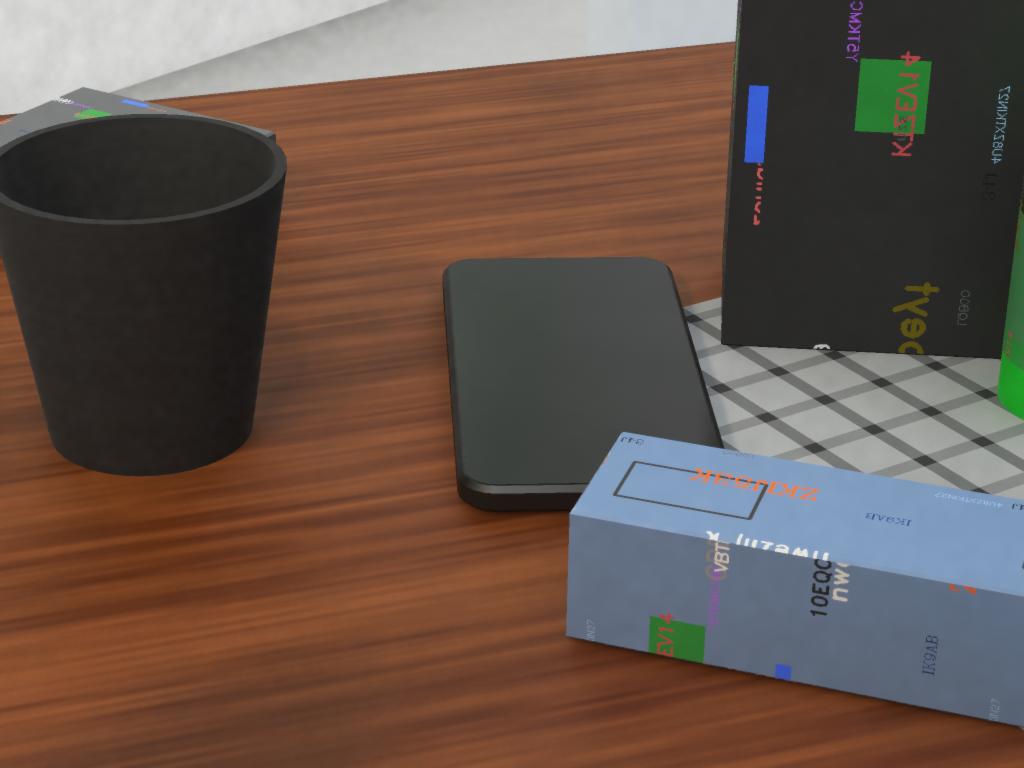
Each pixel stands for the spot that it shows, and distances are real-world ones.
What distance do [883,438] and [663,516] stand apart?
0.134 metres

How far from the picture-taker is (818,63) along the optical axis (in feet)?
2.144

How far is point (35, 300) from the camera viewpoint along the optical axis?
0.597m

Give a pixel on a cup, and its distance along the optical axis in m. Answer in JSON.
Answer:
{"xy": [143, 291], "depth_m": 0.586}

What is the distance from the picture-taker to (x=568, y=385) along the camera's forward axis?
2.142 ft

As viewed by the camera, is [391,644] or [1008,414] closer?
[391,644]

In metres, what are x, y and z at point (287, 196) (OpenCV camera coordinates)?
(-0.080, -0.067, 0.804)

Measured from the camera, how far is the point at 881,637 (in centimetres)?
52.0

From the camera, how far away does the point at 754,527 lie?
52.7 centimetres

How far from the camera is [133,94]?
368.5 cm

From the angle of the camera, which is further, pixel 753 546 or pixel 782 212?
pixel 782 212

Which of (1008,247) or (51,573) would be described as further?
(1008,247)

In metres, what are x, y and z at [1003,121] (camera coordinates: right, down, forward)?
(0.143, -0.076, 0.656)

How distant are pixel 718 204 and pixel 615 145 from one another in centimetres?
6.7

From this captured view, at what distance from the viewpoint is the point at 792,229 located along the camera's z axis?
67.7 centimetres

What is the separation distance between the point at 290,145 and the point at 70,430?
255mm

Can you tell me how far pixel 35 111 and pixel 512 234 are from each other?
0.572 feet

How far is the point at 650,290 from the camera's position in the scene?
2.339ft
